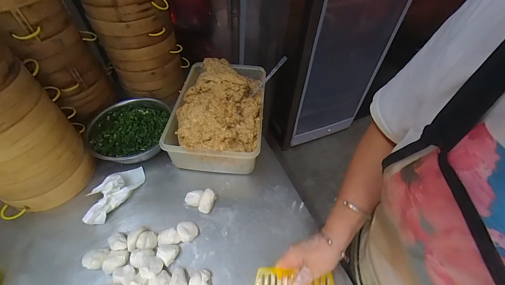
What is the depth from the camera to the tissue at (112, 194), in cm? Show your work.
Opposite edges: (141, 166), (85, 223)
True span across the line of sight ≈ 16.9 cm
Span in pixels = √((141 − 85)² + (223 − 166)²) = 80 px
Focal length ≈ 230 px
Distance = focal length × true span / span in pixels = 230 × 16.9 / 80 = 48.6 cm
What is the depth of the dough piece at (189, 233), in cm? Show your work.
Opposite edges: (176, 231), (199, 231)
True span across the line of sight ≈ 4.5 cm
Span in pixels = 199 − 176 = 23 px
Distance = focal length × true span / span in pixels = 230 × 4.5 / 23 = 45.0 cm
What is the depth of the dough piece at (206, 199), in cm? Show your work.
Opposite edges: (212, 189), (202, 213)
True span across the line of sight ≈ 5.3 cm
Span in pixels = √((212 − 202)² + (213 − 189)²) = 26 px
Distance = focal length × true span / span in pixels = 230 × 5.3 / 26 = 46.9 cm
